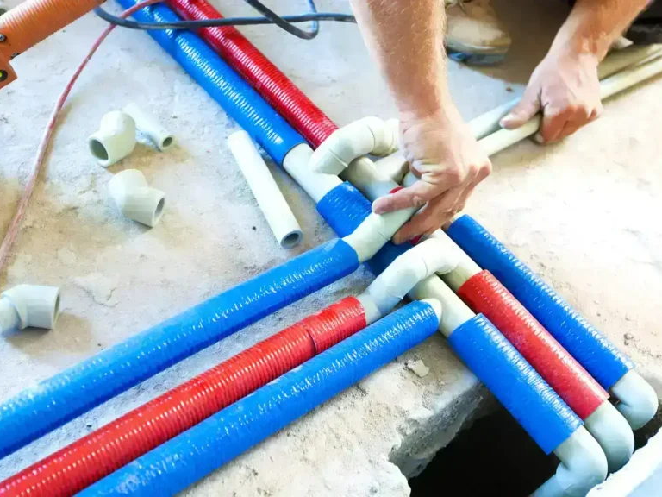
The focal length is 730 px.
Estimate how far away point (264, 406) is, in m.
0.710
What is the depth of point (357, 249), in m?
0.843
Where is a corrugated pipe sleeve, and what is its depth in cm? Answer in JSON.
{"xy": [184, 405], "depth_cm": 71.0}
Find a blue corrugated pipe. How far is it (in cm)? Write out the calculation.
Position in the image: (268, 407)
Opposite edges: (80, 495), (435, 315)
Apparent span = sqrt((435 - 80)**2 + (495 - 315)**2) = 398 px
True span ~ 38.7 cm
Distance from the camera = focal length * true span / apparent span = 730 * 38.7 / 398 = 71.0 cm
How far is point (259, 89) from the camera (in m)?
1.022
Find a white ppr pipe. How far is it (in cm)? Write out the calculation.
Position in the image: (265, 190)
Opposite edges: (234, 133), (294, 245)
Apparent span = sqrt((294 - 234)**2 + (245 - 133)**2) = 127 px
True span ~ 15.9 cm
Distance from the camera = focal length * true span / apparent span = 730 * 15.9 / 127 = 91.4 cm
